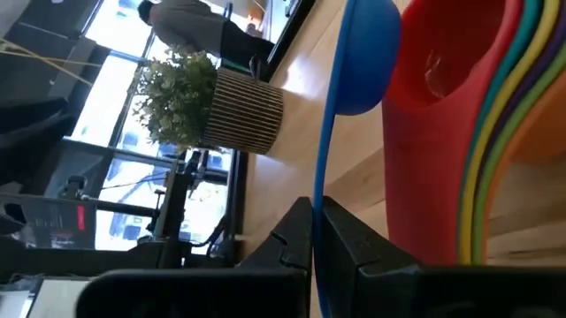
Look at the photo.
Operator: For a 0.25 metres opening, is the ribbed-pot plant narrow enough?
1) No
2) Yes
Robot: 2
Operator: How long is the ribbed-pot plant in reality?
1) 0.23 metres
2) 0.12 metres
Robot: 1
